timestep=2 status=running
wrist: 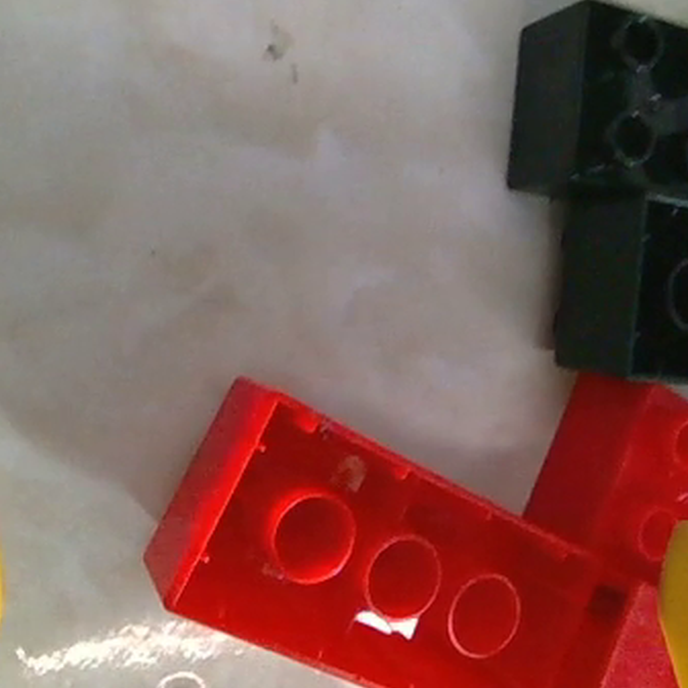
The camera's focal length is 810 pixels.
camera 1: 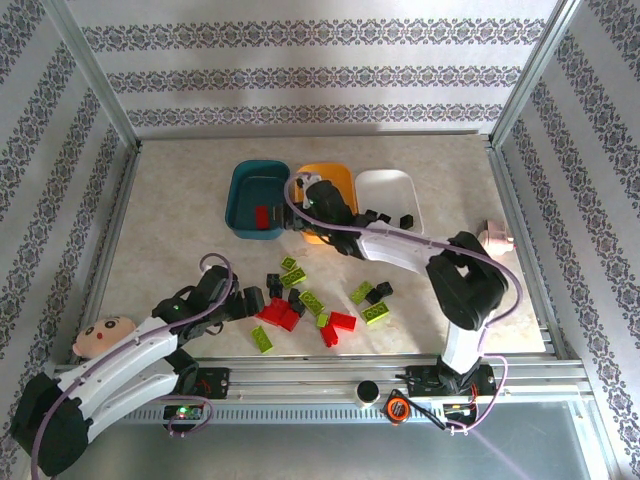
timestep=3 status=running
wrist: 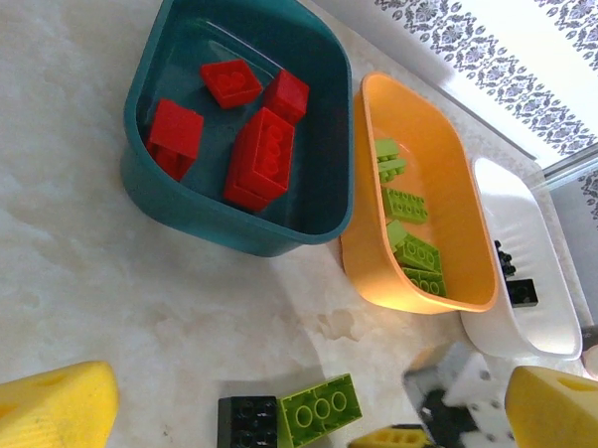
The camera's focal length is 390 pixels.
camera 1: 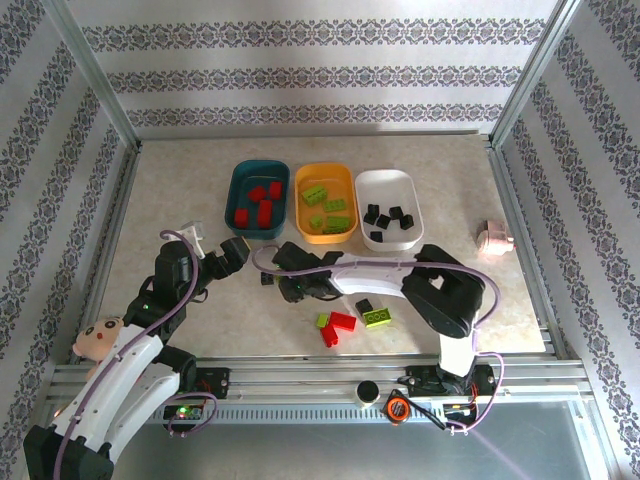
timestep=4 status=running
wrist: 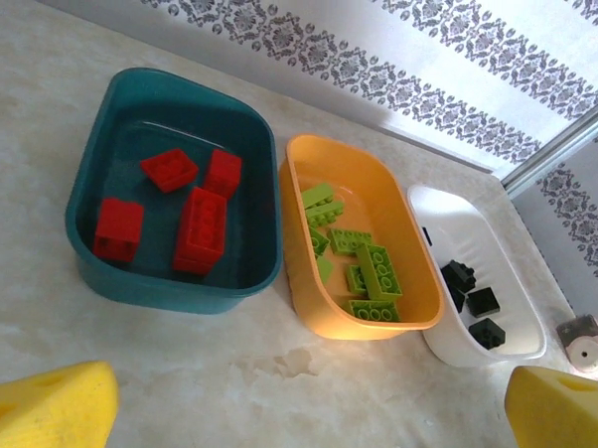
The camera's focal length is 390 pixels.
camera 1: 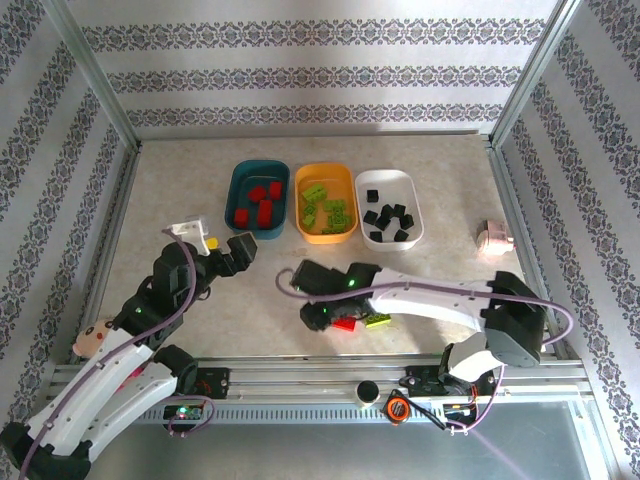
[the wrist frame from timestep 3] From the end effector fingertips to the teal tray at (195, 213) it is sixteen centimetres.
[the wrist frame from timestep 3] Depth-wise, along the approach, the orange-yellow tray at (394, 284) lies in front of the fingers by nineteen centimetres.
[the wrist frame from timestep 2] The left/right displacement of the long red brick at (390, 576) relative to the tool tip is one centimetre right.
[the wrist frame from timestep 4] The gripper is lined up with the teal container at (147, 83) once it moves sixteen centimetres left and four centimetres up.
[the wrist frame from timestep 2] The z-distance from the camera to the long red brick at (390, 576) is twelve centimetres.
